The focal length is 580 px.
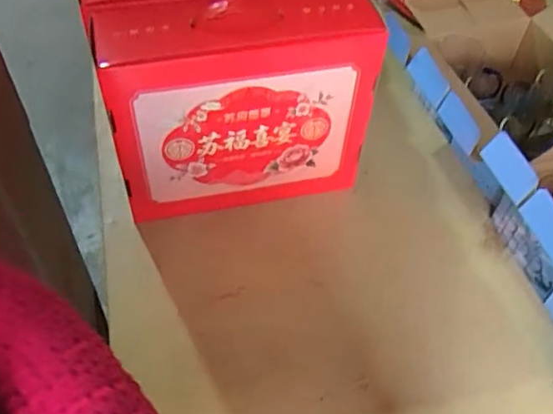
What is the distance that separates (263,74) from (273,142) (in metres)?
0.12

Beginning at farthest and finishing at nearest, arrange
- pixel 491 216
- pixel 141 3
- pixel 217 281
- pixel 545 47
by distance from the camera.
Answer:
pixel 545 47, pixel 491 216, pixel 217 281, pixel 141 3

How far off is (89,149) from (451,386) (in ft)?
4.49

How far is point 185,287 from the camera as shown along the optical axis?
76.4 cm

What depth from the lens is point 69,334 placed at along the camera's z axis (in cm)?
34.4

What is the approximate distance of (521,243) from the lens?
0.80 metres

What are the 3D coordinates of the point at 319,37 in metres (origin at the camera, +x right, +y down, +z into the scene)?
(0.047, -0.188, 0.659)

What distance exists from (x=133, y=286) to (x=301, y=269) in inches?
8.92

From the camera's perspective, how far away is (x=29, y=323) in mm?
341

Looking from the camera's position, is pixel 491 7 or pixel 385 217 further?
pixel 491 7

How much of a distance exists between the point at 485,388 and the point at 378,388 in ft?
0.42

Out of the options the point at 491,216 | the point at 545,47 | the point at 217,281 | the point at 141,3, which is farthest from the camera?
the point at 545,47

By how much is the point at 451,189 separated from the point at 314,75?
0.31 meters

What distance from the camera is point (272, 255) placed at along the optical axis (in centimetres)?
78.8

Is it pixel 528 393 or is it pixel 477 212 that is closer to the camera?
pixel 528 393

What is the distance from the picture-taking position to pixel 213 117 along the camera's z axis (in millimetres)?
712

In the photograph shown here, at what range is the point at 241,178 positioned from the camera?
808mm

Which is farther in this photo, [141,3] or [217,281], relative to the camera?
[217,281]

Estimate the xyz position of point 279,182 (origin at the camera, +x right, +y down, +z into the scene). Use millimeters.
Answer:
(3, -35, 833)

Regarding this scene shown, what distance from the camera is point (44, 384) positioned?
0.32 m

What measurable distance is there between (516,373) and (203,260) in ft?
1.37

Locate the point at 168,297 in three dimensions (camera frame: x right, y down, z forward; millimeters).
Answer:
(-141, 119, 757)

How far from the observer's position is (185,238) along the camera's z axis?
803mm
